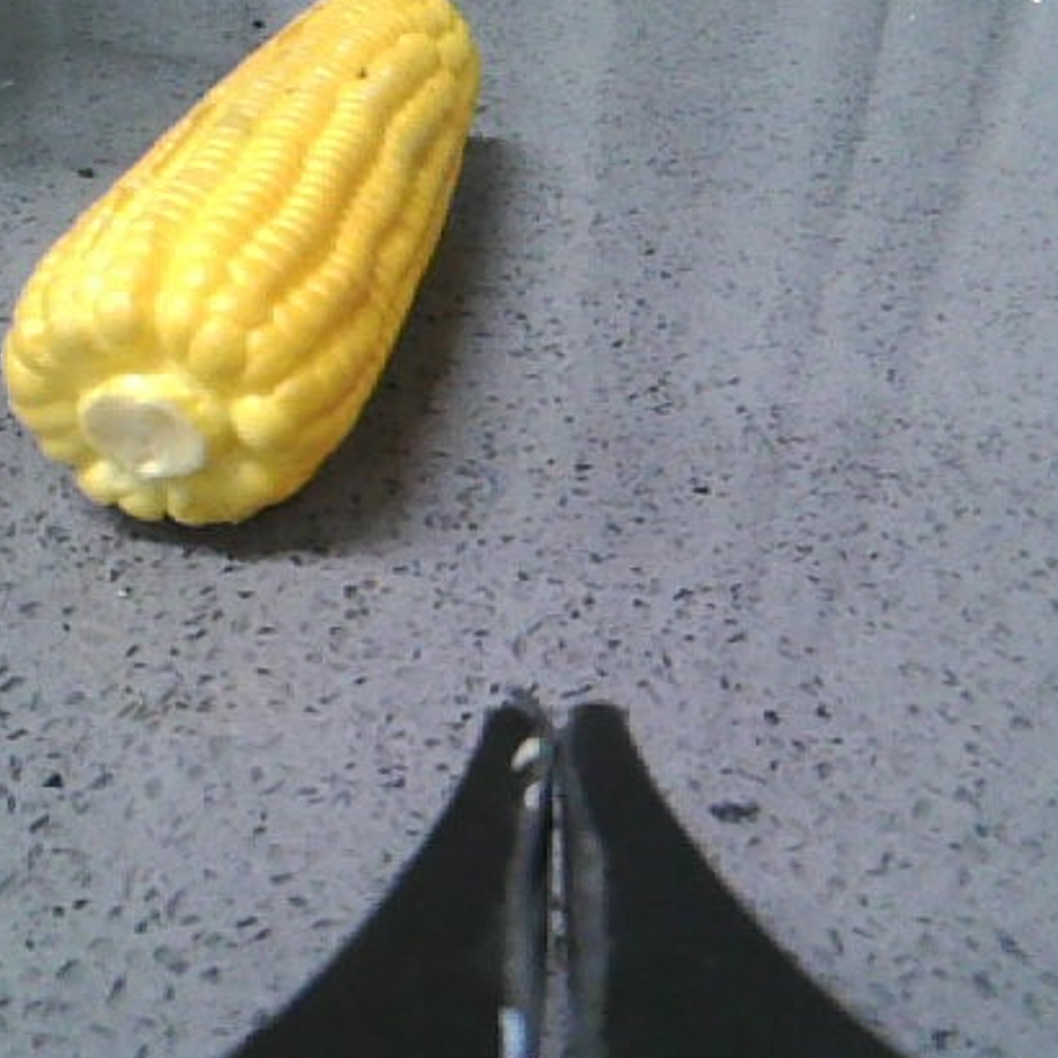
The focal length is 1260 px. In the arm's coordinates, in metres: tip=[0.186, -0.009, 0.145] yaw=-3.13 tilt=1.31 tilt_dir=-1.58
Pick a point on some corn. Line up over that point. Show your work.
Corn: at (251, 246)
Where the gripper would land: (544, 1021)
Offset right in the picture ≈ -0.043 m
Offset up in the picture ≈ 0.088 m
Picture right, in the arm's axes = (cos(yaw), sin(yaw)) = (cos(-3.13), sin(-3.13)) = (-1.000, -0.012)
Picture up, in the arm's axes = (-sin(yaw), cos(yaw)) = (0.012, -1.000)
Move = offset right · picture right + offset up · picture up = -0.043 · (-1.000, -0.012) + 0.088 · (0.012, -1.000) = (0.044, -0.087) m
New position = tip + move = (0.186, -0.009) + (0.044, -0.087) = (0.230, -0.096) m
Distance to move = √(0.044² + (-0.087)²) = 0.097 m
Lined up already (within 0.02 m)? 0.097 ≥ 0.02, so no
